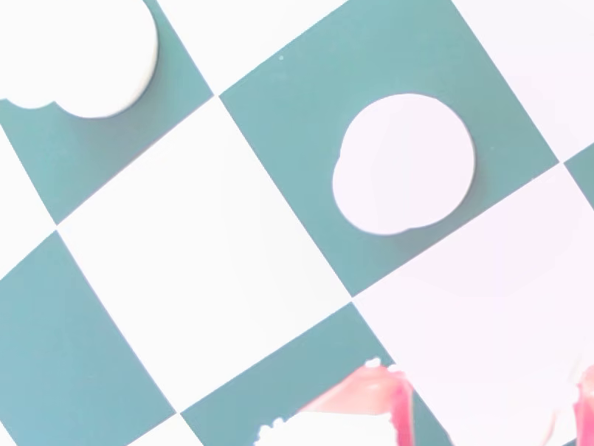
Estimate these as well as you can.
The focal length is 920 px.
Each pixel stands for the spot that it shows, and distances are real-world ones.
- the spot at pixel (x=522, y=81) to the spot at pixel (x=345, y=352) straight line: 2 inches
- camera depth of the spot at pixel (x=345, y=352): 6 inches
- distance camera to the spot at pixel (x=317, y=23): 5 inches
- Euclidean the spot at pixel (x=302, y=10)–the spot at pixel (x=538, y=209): 2 inches
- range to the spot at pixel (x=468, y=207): 5 inches
